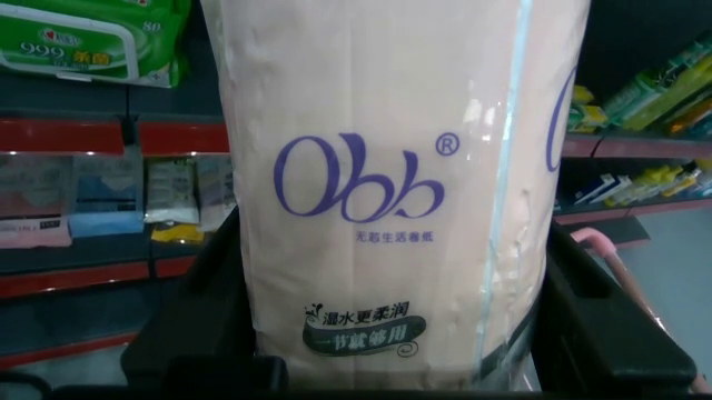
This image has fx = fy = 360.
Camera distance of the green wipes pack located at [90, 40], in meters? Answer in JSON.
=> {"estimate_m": 0.342}
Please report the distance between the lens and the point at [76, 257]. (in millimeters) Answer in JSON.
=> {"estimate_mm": 658}
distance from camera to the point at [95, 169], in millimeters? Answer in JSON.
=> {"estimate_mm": 698}
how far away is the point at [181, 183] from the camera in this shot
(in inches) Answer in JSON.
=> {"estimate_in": 29.9}
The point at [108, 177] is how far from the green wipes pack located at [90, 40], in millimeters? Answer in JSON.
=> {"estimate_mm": 437}
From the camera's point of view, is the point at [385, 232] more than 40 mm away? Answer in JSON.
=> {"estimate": true}
